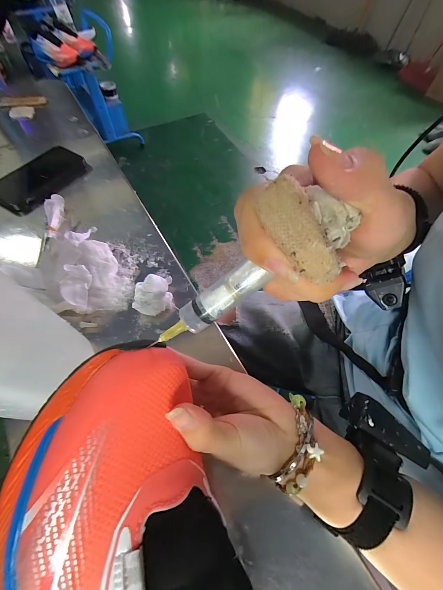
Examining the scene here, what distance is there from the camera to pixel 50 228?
1.193 ft

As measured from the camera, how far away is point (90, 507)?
119 millimetres

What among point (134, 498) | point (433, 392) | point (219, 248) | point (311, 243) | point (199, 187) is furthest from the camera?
point (199, 187)

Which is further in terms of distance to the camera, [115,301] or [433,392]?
[115,301]

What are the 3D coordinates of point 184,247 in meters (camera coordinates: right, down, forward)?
(-0.184, -0.231, 1.288)

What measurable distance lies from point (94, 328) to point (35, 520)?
0.209 meters

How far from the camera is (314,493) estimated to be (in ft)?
0.644

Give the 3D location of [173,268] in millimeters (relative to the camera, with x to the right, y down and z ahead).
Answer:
(-65, -37, 356)

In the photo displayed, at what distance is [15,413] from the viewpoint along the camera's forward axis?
8.57 inches

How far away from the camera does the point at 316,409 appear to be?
371 mm

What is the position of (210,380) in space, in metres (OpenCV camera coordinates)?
(-0.009, 0.070, 0.214)

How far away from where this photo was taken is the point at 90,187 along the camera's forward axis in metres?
0.430

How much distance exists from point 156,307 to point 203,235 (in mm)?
1081

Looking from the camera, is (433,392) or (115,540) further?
(433,392)

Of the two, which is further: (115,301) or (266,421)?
(115,301)

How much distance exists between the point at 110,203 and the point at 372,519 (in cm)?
46.9

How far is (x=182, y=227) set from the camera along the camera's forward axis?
4.465 feet

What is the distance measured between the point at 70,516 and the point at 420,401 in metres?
0.276

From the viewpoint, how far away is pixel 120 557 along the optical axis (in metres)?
0.115

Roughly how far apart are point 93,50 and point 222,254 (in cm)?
106.0

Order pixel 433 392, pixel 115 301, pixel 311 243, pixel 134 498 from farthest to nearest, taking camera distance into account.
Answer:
pixel 115 301, pixel 433 392, pixel 134 498, pixel 311 243

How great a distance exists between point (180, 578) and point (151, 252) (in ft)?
1.061

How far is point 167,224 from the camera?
1342 millimetres
